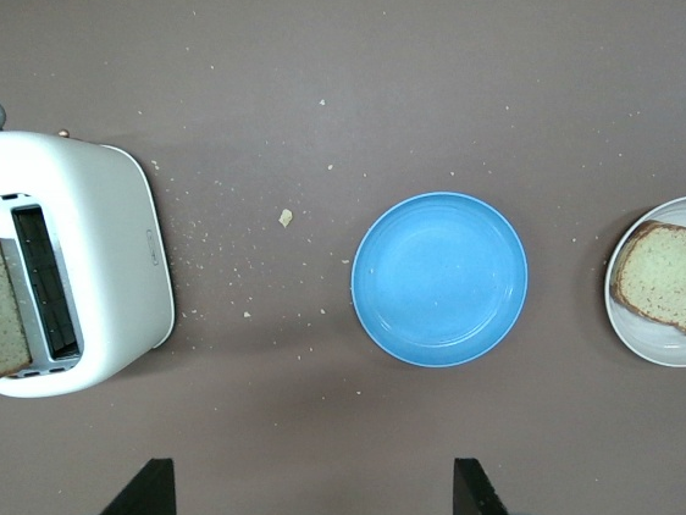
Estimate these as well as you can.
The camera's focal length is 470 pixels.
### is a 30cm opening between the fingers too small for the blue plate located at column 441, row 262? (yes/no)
no

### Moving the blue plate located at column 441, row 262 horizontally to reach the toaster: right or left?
left

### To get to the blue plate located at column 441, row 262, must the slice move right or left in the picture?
left

